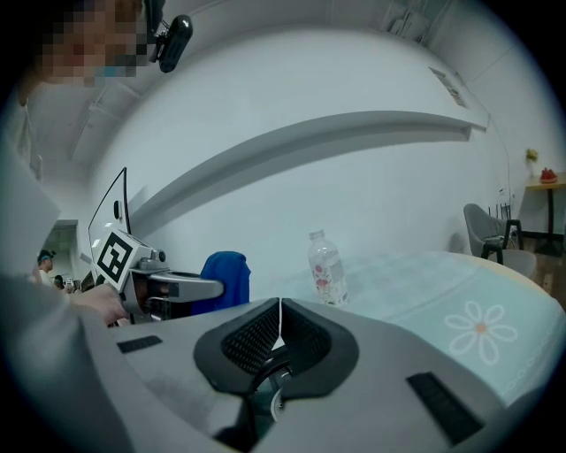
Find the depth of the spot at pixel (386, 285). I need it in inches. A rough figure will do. 13
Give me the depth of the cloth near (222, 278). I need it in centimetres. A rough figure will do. 18
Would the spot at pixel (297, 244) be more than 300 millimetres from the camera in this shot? Yes.
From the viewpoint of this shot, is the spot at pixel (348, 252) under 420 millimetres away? No.
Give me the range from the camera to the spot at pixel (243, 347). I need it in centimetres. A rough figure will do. 6
